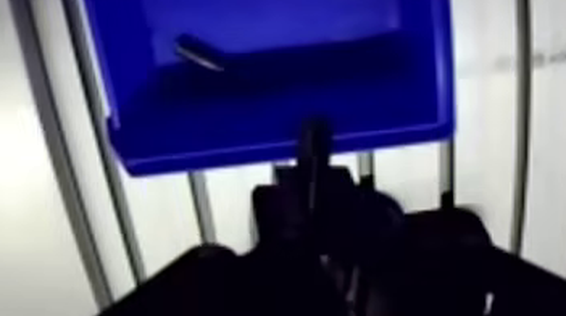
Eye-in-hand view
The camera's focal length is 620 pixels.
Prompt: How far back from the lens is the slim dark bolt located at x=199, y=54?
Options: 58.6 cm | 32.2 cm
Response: 32.2 cm

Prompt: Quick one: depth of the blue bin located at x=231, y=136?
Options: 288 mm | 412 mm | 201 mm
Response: 288 mm

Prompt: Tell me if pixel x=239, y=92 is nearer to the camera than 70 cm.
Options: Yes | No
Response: Yes

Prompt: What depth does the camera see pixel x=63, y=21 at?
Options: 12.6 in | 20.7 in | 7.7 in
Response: 12.6 in

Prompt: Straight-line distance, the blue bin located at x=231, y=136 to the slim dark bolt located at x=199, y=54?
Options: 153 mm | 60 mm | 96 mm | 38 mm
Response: 60 mm

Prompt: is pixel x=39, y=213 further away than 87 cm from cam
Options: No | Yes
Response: No

